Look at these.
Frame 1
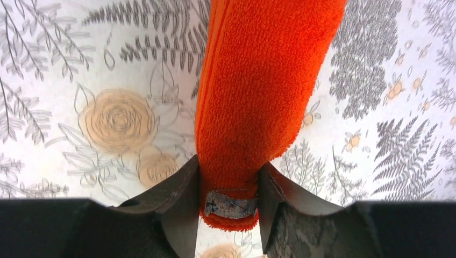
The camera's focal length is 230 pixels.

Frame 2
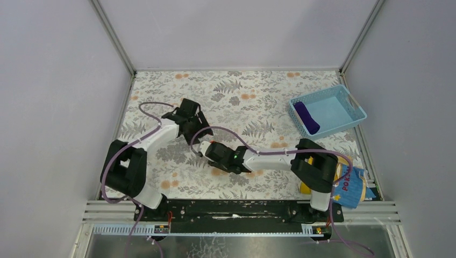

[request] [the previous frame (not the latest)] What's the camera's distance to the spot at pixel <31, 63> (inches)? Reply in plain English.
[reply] 4.5 inches, roughly.
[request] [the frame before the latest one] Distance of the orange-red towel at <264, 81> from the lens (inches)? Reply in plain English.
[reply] Around 4.0 inches.
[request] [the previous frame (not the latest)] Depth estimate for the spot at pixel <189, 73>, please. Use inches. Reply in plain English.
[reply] Depth: 5.6 inches.
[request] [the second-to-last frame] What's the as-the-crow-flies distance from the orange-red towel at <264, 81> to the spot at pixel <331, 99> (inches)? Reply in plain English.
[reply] Just about 4.1 inches.
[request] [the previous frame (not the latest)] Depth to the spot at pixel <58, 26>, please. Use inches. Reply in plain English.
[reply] 4.4 inches from the camera.
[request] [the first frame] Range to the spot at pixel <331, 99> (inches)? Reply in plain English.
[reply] 7.3 inches, roughly.
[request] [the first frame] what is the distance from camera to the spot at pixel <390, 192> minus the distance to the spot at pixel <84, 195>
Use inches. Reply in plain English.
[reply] It's 4.5 inches farther away.
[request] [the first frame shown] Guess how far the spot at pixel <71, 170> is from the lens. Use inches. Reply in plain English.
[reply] Estimated at 5.4 inches.
